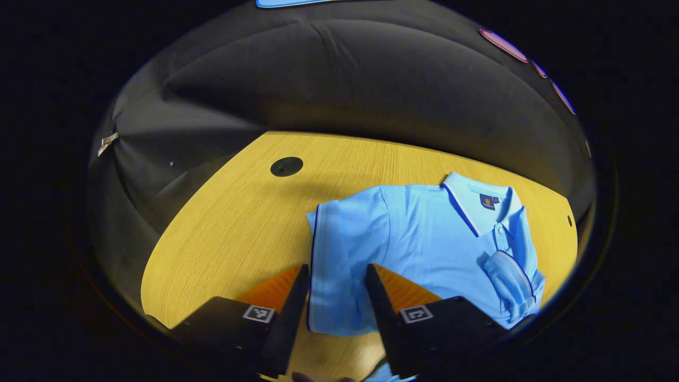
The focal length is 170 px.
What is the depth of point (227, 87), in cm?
19.8
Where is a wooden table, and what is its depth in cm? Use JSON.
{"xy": [233, 228], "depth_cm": 16.7}
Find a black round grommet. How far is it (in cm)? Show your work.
Pixel: (286, 166)
Opposite edges: (270, 171), (302, 162)
Apparent size = √((302 - 270)² + (171 - 162)²) = 33 px
Physical size ≈ 5.0 cm
Distance = focal length · physical size / apparent size = 170 · 5.0 / 33 = 25.8 cm
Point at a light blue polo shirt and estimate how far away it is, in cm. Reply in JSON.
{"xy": [435, 239], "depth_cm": 15.3}
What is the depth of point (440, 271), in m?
0.129
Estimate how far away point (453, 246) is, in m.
0.144
